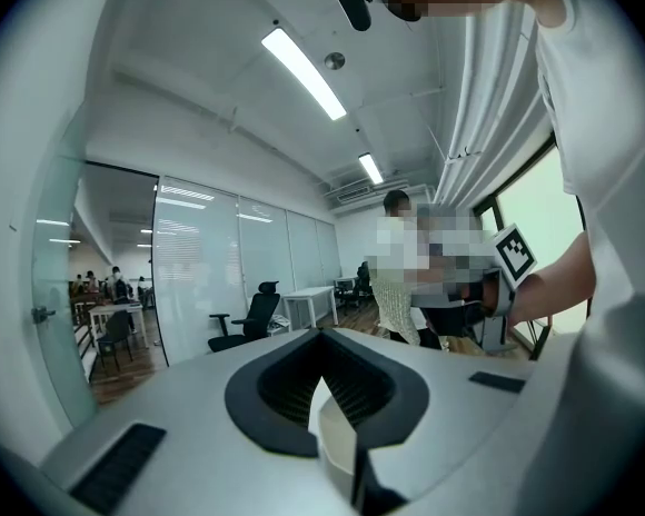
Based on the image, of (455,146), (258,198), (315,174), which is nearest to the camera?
(455,146)

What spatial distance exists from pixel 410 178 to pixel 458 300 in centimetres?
484.1

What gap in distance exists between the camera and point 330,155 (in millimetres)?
3262

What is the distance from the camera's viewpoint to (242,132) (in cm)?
231.7

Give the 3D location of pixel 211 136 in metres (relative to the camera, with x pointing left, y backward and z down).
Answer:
(1.715, -1.897, -1.863)

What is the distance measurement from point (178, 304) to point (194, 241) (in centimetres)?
76.3

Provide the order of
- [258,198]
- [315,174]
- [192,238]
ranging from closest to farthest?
[192,238] → [258,198] → [315,174]

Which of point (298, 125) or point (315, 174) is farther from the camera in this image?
point (315, 174)

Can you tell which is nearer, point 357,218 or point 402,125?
point 402,125

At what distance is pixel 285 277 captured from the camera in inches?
120.81

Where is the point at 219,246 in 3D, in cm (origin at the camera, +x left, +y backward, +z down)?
(139.4, -204.2, -14.2)

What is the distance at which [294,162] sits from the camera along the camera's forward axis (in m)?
3.532

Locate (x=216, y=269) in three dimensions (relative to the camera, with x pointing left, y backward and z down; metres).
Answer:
(1.385, -1.965, 0.172)

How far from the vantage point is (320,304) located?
3.793m

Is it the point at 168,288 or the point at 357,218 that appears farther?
the point at 357,218

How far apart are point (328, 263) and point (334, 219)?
149.8 centimetres

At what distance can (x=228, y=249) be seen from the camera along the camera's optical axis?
2157mm

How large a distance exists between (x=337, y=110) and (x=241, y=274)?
8.208ft

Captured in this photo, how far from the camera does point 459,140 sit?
1052 mm

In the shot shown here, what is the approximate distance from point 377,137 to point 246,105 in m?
2.331

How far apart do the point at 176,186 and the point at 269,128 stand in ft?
5.784

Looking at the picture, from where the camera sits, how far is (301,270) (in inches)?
138.18

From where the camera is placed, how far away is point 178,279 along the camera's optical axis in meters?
1.533
